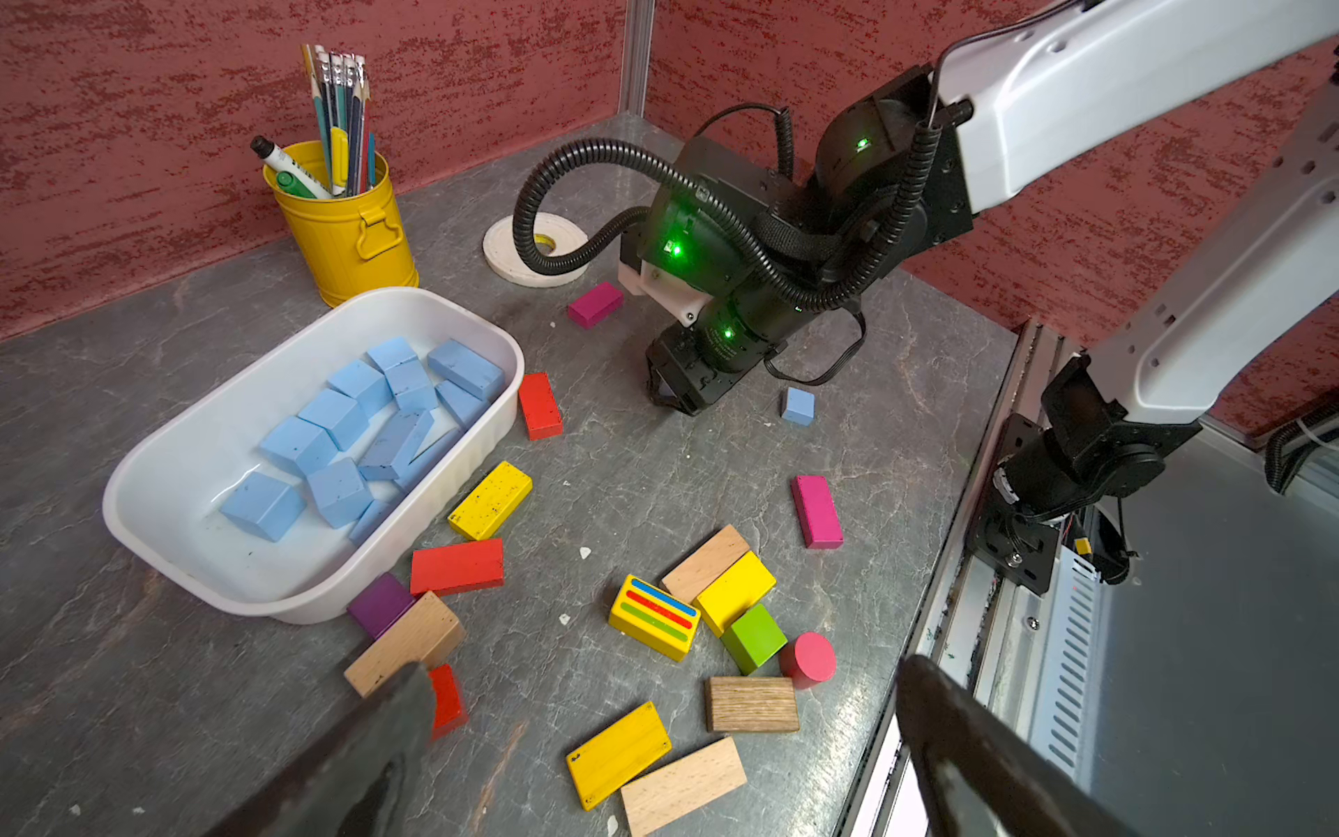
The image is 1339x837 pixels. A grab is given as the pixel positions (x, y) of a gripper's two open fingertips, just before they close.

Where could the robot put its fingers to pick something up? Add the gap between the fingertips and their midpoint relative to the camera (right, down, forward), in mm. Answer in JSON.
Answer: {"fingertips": [[637, 659], [666, 589]], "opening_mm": 51, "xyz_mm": [-9, 141, 339]}

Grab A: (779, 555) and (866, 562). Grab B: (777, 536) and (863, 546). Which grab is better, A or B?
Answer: B

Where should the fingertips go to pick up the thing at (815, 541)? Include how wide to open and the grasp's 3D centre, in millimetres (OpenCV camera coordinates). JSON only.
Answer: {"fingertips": [[799, 470], [829, 561]], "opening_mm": 83, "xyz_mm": [133, 83, 418]}

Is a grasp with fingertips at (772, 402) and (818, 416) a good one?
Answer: Yes

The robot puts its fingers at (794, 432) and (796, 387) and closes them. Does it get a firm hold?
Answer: Yes

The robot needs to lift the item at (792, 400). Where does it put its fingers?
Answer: [[771, 402], [819, 416]]

